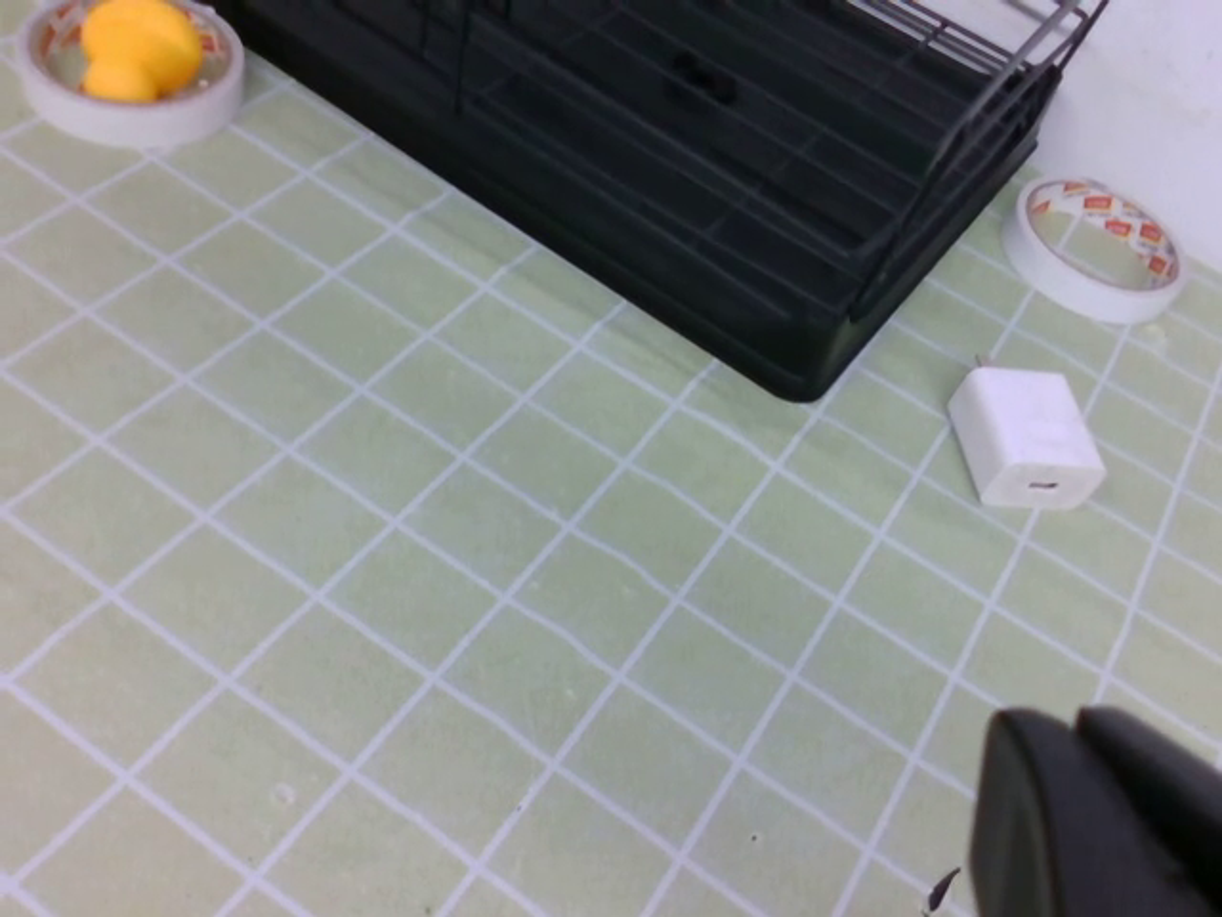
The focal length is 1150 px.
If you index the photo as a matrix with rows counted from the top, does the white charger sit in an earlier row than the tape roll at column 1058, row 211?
no
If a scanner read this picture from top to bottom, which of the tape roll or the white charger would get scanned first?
the tape roll
